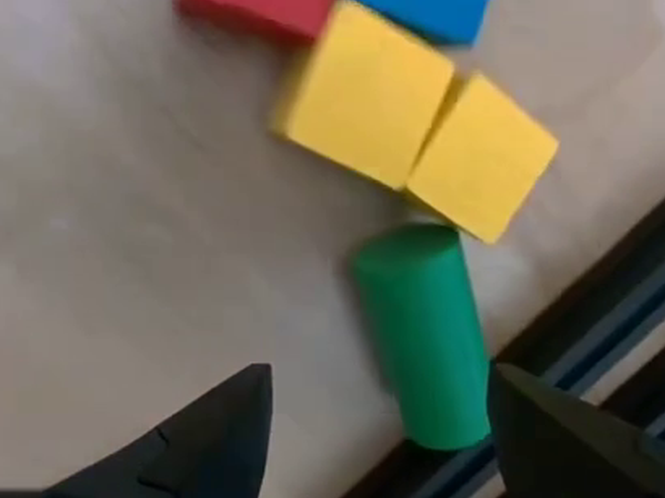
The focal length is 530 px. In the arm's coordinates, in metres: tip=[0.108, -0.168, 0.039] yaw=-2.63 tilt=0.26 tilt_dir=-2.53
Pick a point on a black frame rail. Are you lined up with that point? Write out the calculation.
Black frame rail: at (662, 382)
Going straight down, the gripper lands at: (320, 302)
Gap right in the image: about 0.126 m
Gap up in the image: about -0.040 m
Image right, in the arm's axes = (cos(yaw), sin(yaw)) = (cos(-2.63), sin(-2.63)) = (-0.872, -0.490)
Image up, in the arm's axes = (-sin(yaw), cos(yaw)) = (0.490, -0.872)
Move = gap right * image right + gap up * image up = 0.126 * (-0.872, -0.490) + (-0.040) * (0.490, -0.872) = (-0.129, -0.027) m
Target = tip + move = (0.108, -0.168) + (-0.129, -0.027) = (-0.021, -0.195) m
Length of the move = sqrt((-0.129)^2 + (-0.027)^2) = 0.132 m
Lined up (within 0.02 m)? 0.132 >= 0.02, so no
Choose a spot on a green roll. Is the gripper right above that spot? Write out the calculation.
Green roll: at (424, 333)
Going straight down, the gripper lands at: (320, 302)
Gap right in the image: about 0.021 m
Gap up in the image: about -0.001 m
Image right, in the arm's axes = (cos(yaw), sin(yaw)) = (cos(-2.63), sin(-2.63)) = (-0.872, -0.490)
Image up, in the arm's axes = (-sin(yaw), cos(yaw)) = (0.490, -0.872)
Move = gap right * image right + gap up * image up = 0.021 * (-0.872, -0.490) + (-0.001) * (0.490, -0.872) = (-0.019, -0.009) m
Target = tip + move = (0.108, -0.168) + (-0.019, -0.009) = (0.089, -0.177) m
Length of the move = sqrt((-0.019)^2 + (-0.009)^2) = 0.021 m
Lined up (within 0.02 m)? 0.021 >= 0.02, so no
